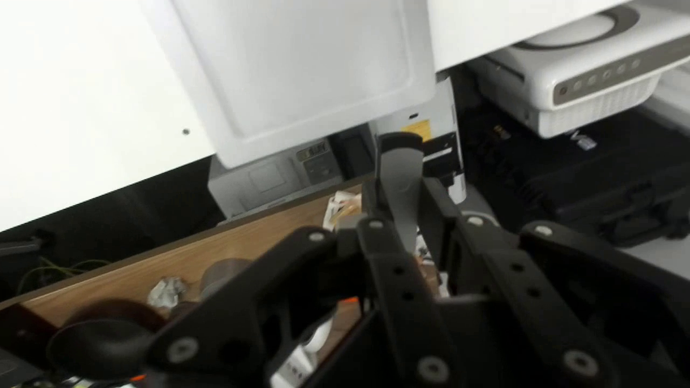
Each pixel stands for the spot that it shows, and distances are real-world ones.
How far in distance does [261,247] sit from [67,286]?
12.59 inches

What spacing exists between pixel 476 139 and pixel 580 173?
31.0 cm

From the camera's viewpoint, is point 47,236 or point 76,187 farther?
point 47,236

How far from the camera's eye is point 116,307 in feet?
2.224

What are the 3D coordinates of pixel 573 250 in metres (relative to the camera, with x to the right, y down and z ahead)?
(0.062, 0.015, 0.109)

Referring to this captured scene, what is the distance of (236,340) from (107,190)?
0.484 metres

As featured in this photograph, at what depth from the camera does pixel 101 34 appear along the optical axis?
15.28 inches

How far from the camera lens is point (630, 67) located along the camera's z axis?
0.916 m

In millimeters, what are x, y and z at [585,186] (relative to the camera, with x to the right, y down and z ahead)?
(585, -23, 971)

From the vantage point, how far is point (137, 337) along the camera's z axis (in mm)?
683

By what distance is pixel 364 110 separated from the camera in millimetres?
308

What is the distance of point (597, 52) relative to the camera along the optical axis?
893 millimetres

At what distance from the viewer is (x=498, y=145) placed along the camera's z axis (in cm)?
114.9

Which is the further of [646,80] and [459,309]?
[646,80]

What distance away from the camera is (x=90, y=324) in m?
0.665

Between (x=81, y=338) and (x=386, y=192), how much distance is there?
737mm

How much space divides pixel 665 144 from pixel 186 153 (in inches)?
44.37

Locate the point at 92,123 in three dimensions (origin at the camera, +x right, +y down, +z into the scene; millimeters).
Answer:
(-278, -79, 434)

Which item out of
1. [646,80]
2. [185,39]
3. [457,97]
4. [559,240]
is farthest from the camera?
[457,97]

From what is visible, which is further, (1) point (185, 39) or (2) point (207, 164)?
(2) point (207, 164)

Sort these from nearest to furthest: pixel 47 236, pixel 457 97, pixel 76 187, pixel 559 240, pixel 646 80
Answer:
1. pixel 559 240
2. pixel 76 187
3. pixel 646 80
4. pixel 457 97
5. pixel 47 236

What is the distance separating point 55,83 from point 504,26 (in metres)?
0.494

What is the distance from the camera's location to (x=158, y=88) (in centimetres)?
42.6
